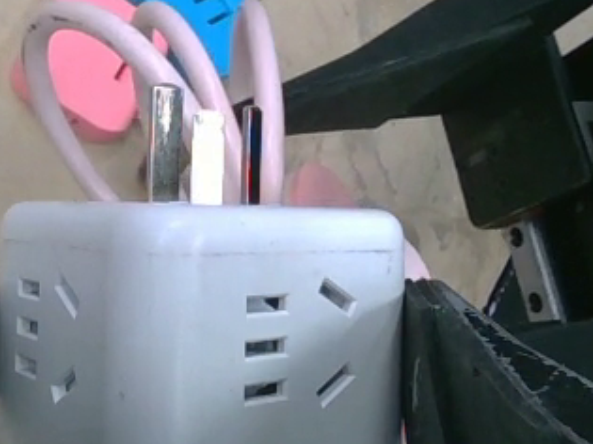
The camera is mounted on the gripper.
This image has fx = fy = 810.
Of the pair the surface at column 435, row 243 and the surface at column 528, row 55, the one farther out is the surface at column 435, row 243.
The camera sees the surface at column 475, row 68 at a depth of eight inches.
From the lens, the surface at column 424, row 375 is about five inches away.
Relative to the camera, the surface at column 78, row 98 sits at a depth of thirteen inches.
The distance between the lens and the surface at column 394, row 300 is five inches.
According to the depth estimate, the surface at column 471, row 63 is eight inches from the camera.
